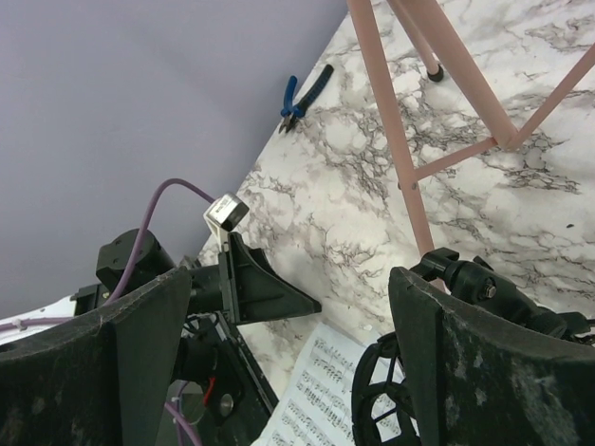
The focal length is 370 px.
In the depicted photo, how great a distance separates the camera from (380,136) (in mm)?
532

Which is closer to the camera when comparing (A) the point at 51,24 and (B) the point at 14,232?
(A) the point at 51,24

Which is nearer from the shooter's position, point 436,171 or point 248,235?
point 436,171

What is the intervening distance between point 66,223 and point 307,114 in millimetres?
490

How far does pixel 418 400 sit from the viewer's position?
0.110 meters

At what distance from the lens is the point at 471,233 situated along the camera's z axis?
1.242 feet

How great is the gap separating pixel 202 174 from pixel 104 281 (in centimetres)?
40.7

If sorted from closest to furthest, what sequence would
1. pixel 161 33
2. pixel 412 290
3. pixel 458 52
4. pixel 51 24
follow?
pixel 412 290, pixel 458 52, pixel 51 24, pixel 161 33

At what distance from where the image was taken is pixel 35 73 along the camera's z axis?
1.903ft

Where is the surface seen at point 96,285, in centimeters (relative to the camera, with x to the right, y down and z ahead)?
(-25.3, 7.8, 46.7)

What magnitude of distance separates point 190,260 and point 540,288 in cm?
68.1

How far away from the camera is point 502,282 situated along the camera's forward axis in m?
0.168

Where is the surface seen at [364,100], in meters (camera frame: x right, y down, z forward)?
(0.107, -0.195, 0.590)

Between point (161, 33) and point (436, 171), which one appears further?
point (161, 33)

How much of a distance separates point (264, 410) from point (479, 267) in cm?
41.6

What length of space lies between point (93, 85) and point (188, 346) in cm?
45.6

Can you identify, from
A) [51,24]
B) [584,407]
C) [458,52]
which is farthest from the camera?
[51,24]

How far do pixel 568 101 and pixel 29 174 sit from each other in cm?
76.8

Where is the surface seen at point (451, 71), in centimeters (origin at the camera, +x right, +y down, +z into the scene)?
(12.1, -11.9, 29.0)

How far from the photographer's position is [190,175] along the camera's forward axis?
0.758m

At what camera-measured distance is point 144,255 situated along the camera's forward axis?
15.07 inches

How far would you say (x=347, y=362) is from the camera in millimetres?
424

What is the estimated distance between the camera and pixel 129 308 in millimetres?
100
